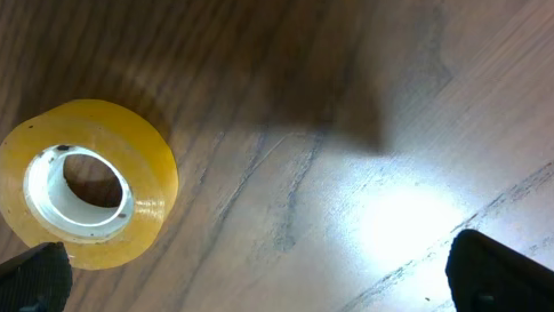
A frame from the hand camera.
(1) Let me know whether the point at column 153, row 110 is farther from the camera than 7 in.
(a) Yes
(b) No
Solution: b
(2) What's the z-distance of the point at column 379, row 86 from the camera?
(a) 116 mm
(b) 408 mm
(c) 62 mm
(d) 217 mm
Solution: a
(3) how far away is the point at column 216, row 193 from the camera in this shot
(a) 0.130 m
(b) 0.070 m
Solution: a
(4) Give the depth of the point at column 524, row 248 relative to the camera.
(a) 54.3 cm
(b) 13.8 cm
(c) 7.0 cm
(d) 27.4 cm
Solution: b
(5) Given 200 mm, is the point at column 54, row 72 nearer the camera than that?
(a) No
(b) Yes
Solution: b
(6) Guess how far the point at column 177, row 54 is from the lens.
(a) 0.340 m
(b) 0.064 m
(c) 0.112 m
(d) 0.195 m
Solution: c
